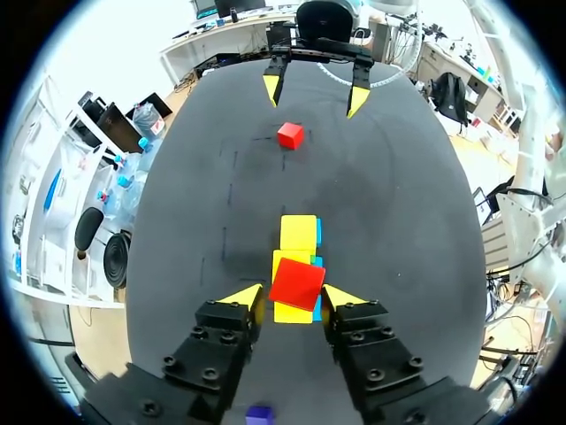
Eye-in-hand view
Q: Which is the more distant of the red cube located at x=296, y=282 and the yellow cubes located at x=298, y=233?
A: The yellow cubes.
Q: Which is the more distant of the point at x=271, y=137 and the point at x=164, y=233?
A: The point at x=271, y=137.
Q: Which is the more distant of the point at x=340, y=189 and the point at x=378, y=274?
A: The point at x=340, y=189.
Q: Which is the more distant of the point at x=283, y=239 and the point at x=371, y=317?
A: The point at x=283, y=239.
